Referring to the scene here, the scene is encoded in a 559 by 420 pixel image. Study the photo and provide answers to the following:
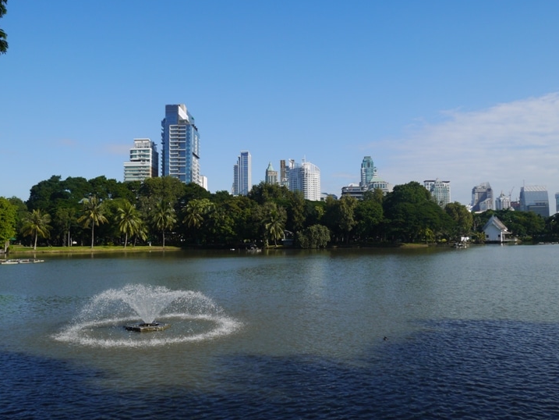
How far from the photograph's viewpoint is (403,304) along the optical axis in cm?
2885

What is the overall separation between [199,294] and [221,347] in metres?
15.2

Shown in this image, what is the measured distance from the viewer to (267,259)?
235 feet

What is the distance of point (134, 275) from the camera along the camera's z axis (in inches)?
1919

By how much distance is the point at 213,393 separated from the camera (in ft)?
46.9

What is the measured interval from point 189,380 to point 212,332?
657 cm

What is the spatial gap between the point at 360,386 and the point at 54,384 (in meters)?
9.68

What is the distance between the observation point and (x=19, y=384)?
15249 mm

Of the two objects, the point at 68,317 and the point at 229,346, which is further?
the point at 68,317

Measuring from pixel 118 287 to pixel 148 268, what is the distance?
1759 centimetres

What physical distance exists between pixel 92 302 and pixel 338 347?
61.5 ft

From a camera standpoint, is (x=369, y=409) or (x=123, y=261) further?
(x=123, y=261)

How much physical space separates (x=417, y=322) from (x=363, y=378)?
30.1 feet

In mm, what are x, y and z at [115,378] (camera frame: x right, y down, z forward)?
(-5399, 5541, 15794)

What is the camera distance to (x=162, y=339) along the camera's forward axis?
20.7 meters

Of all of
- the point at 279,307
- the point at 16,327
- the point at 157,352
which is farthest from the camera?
the point at 279,307

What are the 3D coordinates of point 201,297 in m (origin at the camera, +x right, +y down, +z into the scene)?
(-5.37, 5.99, 33.04)

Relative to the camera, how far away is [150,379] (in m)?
15.6

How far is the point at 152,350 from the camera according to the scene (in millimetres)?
19133

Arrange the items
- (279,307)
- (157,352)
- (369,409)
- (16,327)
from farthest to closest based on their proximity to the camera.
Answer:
(279,307) → (16,327) → (157,352) → (369,409)

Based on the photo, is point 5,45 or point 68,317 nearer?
point 5,45

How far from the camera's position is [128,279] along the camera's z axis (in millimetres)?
44320

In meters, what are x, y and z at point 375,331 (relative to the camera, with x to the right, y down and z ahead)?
(4.38, 5.54, 21.95)
